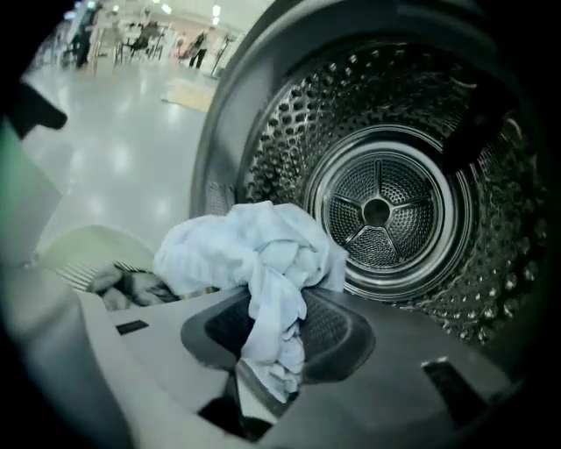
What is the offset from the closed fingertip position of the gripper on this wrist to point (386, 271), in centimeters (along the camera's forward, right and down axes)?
(24.9, 36.4, 11.6)

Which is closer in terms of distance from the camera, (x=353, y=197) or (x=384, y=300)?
(x=384, y=300)

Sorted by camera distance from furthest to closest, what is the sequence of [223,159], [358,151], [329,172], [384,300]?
[329,172] > [358,151] > [384,300] > [223,159]

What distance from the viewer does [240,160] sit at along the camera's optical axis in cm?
26.1

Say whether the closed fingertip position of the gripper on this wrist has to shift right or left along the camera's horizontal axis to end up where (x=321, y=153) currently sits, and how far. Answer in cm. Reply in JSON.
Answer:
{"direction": "right", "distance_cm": 16.2}

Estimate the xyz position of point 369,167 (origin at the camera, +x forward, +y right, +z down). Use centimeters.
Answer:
(40.0, 32.1, -19.0)

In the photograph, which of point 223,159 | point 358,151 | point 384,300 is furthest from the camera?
point 358,151

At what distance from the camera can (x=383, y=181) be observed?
0.368 metres

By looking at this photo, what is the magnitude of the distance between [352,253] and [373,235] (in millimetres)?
104

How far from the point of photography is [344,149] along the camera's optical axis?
42.2cm

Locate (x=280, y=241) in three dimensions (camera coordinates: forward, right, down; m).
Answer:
(0.094, 0.000, 0.015)

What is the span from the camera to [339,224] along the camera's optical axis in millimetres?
500

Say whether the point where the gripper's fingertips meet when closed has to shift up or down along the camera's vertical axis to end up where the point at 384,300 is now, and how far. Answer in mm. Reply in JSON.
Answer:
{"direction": "down", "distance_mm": 201}

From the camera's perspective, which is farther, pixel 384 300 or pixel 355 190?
pixel 355 190

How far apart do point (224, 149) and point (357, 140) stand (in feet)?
1.403

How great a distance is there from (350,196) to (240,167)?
1.330 ft

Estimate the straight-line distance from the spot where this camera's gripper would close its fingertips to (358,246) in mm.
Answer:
448

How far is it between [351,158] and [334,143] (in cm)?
9.0

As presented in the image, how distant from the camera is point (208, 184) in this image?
232mm

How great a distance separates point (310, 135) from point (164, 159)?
2.362ft

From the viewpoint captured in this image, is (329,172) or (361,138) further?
(329,172)

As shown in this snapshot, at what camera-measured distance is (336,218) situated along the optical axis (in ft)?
1.679

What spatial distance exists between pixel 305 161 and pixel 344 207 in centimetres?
22.9

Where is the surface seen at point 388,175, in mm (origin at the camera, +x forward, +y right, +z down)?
(353, 363, -150)

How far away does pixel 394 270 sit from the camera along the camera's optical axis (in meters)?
0.334

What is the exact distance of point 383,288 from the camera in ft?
1.111

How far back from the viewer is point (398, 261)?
0.333 m
